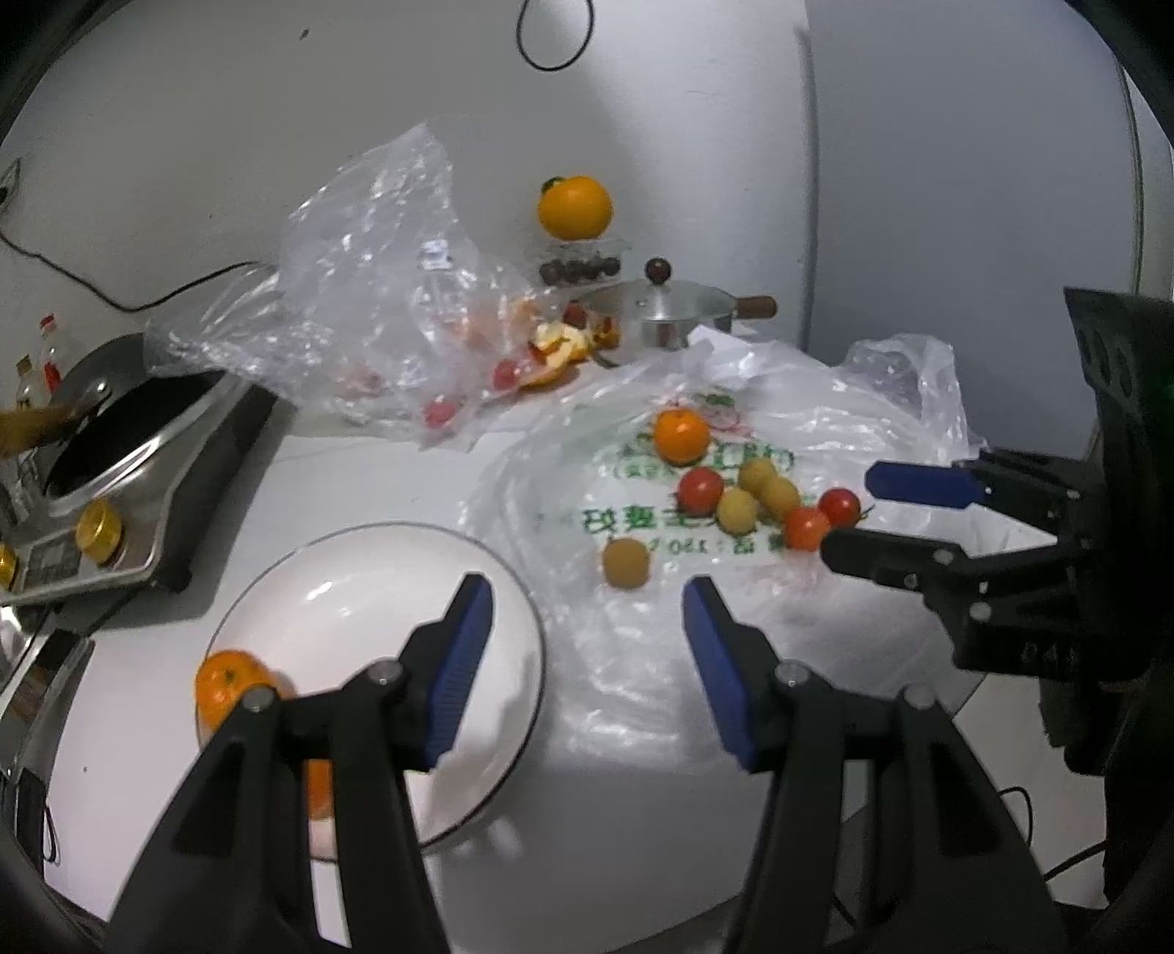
> Compare the true physical dimensions of the orange at column 572, row 207 and the yellow-brown round fruit at column 625, row 558. Which is smaller?
a: the yellow-brown round fruit b: the orange
a: the yellow-brown round fruit
> Right or left: which way would the white plate at column 340, row 604 need to move to be horizontally centred in the frame?
a: right b: left
a: right
> In this image, would the tomato at column 698, row 492 be right or left of the white plate at column 340, row 604?
a: left b: right
b: right
